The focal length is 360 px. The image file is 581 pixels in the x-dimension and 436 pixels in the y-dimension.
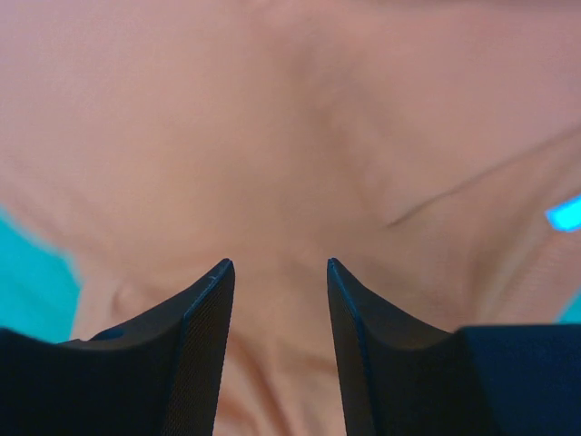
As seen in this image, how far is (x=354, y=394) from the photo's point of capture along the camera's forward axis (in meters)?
0.087

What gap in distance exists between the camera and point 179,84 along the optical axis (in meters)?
0.195

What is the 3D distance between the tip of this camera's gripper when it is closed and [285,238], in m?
0.053

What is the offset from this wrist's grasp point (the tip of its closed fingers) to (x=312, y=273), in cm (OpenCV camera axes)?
(1.7, 1.1, 5.3)

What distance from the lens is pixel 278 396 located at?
0.739ft

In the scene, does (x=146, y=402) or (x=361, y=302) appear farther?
(x=361, y=302)

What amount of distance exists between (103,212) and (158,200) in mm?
41

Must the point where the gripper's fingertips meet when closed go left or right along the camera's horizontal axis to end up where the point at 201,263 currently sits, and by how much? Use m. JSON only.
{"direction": "left", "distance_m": 0.049}

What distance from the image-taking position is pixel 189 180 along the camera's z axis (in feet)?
0.676

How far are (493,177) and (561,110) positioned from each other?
0.040 metres

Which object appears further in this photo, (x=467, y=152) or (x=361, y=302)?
(x=467, y=152)

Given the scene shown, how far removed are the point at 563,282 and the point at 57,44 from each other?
0.998 ft

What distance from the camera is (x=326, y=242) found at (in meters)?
0.196

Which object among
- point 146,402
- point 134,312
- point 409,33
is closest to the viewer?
point 146,402

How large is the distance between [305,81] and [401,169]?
0.215 feet

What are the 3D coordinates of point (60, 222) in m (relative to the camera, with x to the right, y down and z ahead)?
(-0.154, 0.002, 0.234)

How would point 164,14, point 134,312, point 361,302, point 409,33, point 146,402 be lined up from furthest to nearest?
point 134,312, point 164,14, point 409,33, point 361,302, point 146,402

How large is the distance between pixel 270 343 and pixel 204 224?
83mm

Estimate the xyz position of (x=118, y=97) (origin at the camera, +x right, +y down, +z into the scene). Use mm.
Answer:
(-101, -71, 205)

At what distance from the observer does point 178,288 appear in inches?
8.79

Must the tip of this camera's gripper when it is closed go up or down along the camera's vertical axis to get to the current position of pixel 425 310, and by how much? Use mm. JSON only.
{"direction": "down", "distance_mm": 29}

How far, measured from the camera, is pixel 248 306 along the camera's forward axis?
0.215 m

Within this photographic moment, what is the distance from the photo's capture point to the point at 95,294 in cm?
24.0

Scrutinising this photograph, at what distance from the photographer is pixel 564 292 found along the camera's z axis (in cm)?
17.5

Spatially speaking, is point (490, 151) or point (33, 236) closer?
point (490, 151)

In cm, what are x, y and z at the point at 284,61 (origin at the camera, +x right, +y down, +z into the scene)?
(-0.4, -7.9, 17.8)
